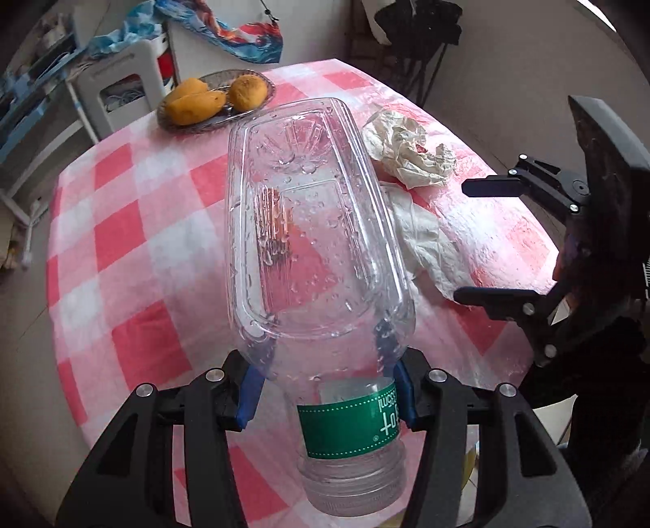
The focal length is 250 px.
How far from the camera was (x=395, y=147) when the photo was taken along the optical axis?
206 mm

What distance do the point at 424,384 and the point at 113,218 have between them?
0.262 m

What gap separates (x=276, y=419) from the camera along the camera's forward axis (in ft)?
0.416

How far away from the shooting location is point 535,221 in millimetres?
221

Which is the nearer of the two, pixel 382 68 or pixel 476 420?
pixel 476 420

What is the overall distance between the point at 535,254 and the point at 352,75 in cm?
35.6

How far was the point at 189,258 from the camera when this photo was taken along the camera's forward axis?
165 mm

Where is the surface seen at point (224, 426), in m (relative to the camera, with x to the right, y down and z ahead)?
(-0.031, 0.050, 0.061)

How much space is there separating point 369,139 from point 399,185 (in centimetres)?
5.2

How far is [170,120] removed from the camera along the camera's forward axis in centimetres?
19.8

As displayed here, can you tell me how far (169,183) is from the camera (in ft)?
0.626

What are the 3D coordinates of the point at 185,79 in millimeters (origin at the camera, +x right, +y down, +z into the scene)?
(-586, -778, 718)

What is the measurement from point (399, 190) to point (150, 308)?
0.731 ft

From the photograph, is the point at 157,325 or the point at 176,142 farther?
the point at 176,142

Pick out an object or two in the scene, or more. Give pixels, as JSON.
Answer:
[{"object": "empty clear plastic bottle", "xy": [313, 243]}]

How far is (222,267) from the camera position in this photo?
16.5 cm

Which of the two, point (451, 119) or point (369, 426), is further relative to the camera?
point (451, 119)

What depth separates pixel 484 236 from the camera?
20.1cm
